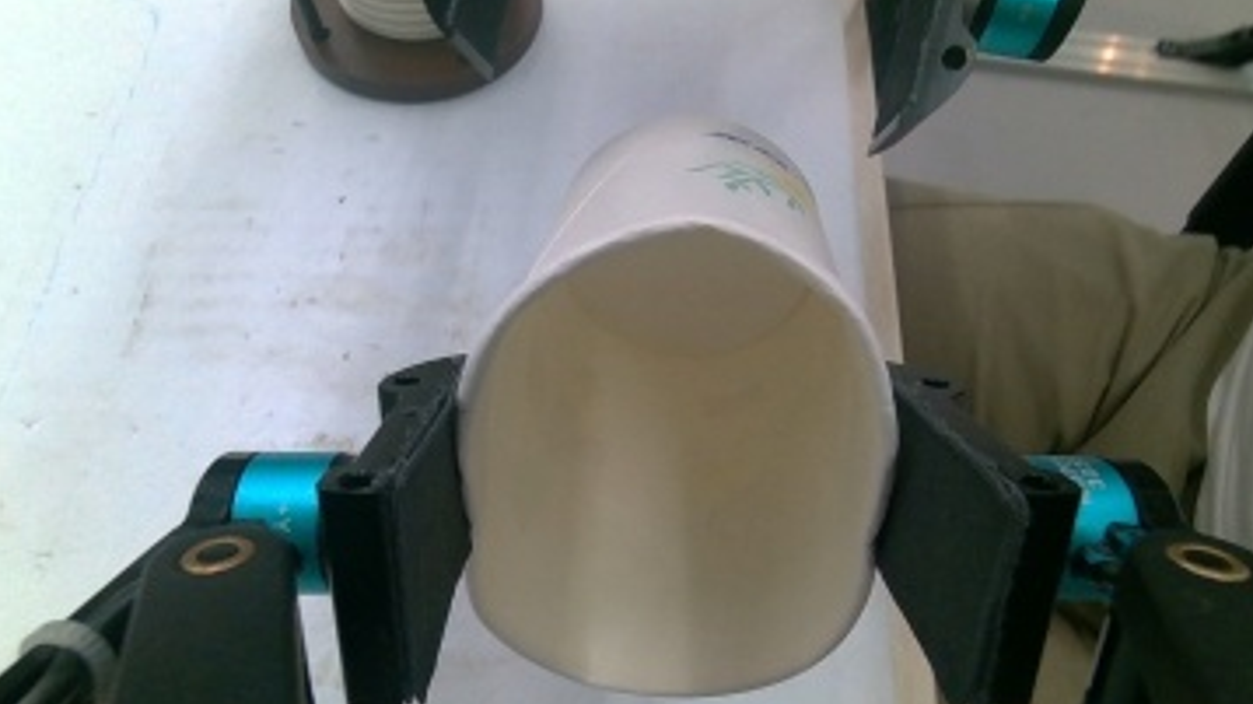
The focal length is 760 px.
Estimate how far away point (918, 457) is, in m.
0.091
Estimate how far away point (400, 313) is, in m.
0.273
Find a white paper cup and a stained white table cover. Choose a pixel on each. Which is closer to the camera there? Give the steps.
White paper cup: pixel (680, 404), depth ≈ 15.4 cm
Stained white table cover: pixel (176, 239), depth ≈ 28.7 cm
Compare the depths: 15.4 < 28.7
Closer: white paper cup
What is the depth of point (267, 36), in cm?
33.1
